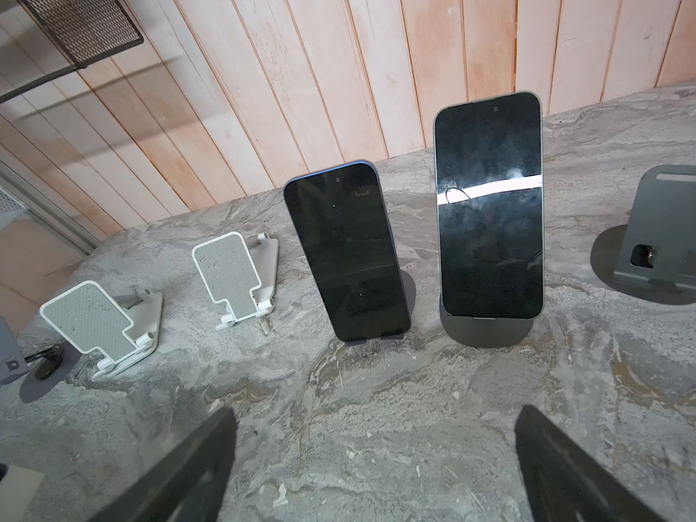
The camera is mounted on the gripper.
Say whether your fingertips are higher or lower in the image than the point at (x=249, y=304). Lower
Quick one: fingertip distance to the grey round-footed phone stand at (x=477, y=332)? 0.194 m
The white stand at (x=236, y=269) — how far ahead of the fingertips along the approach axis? 0.242 m
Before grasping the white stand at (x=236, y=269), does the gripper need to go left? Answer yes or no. Yes
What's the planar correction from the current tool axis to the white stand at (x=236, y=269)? 0.158 m to the left / 0.081 m down
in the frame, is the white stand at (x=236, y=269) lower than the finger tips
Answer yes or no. No
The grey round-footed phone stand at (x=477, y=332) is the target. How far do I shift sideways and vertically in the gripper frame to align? 0.096 m to the right / 0.089 m down
